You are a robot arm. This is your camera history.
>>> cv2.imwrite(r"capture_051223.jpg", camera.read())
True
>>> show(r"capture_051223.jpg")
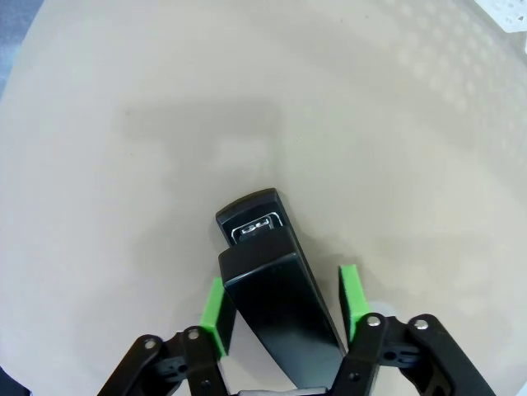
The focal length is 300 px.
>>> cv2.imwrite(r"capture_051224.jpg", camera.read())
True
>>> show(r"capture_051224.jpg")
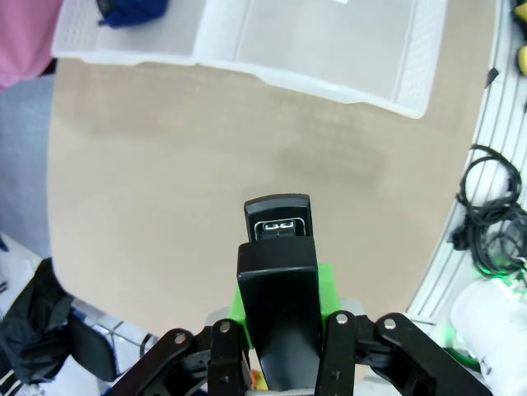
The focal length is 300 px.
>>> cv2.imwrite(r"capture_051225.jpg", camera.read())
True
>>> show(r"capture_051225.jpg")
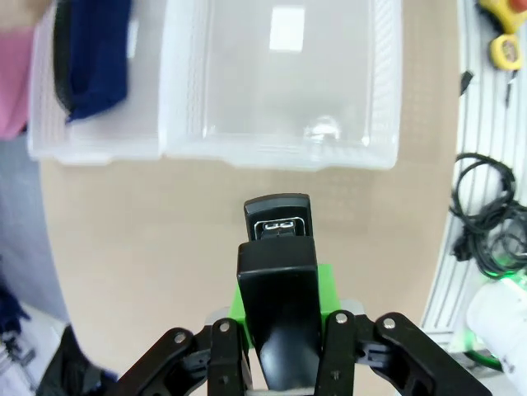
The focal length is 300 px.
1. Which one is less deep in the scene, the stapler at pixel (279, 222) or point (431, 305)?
stapler at pixel (279, 222)
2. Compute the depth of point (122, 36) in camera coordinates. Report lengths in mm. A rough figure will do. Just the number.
306
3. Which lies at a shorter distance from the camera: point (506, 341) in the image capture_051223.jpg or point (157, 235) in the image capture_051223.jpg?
point (157, 235) in the image capture_051223.jpg
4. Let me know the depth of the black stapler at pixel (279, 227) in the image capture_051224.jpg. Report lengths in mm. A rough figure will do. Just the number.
137
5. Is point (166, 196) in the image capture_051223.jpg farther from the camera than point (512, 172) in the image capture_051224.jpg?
No
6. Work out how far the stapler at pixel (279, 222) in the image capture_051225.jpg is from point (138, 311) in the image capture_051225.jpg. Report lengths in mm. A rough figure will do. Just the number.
385
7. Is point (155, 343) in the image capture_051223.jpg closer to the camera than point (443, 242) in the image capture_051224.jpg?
Yes
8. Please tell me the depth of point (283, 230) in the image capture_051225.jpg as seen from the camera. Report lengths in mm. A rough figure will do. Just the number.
136
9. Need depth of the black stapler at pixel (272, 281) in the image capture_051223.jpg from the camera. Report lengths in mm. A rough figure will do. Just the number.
94
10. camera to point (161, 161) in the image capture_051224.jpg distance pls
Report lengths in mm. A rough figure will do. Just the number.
368
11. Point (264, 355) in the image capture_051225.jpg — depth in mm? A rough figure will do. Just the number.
110
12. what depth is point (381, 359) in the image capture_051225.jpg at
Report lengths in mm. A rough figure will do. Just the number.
93
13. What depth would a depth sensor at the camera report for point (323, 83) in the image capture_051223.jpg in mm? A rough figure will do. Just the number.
137
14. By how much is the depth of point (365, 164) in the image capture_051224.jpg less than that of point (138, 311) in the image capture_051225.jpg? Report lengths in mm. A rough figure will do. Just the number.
92
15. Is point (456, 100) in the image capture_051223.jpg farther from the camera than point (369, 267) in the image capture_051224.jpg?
No
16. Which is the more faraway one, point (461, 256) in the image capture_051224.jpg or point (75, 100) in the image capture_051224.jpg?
point (461, 256) in the image capture_051224.jpg
